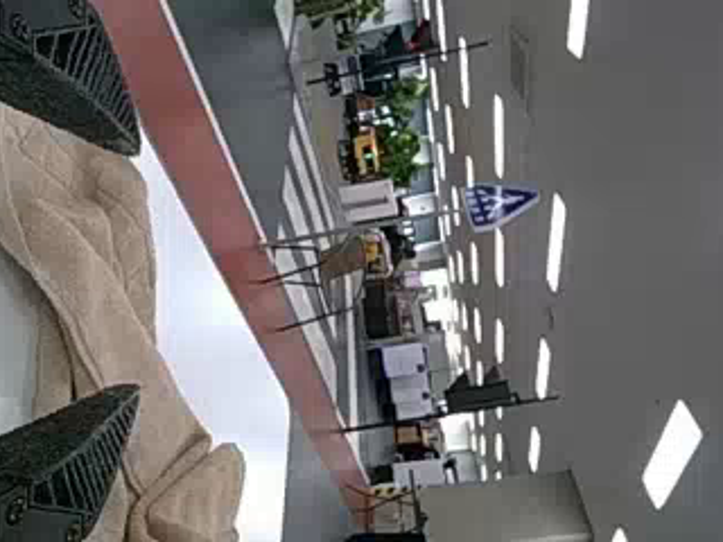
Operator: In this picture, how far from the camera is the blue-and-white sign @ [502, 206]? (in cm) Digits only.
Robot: 337
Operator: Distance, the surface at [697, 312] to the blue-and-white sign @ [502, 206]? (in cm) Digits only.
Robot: 134
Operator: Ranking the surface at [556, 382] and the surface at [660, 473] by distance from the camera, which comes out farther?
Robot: surface at [556, 382]
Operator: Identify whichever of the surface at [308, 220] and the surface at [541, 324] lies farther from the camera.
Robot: surface at [541, 324]
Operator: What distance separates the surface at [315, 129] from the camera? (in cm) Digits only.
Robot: 733
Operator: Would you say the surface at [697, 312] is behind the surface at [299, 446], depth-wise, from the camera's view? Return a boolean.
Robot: false
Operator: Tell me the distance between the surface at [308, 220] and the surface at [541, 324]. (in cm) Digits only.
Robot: 333
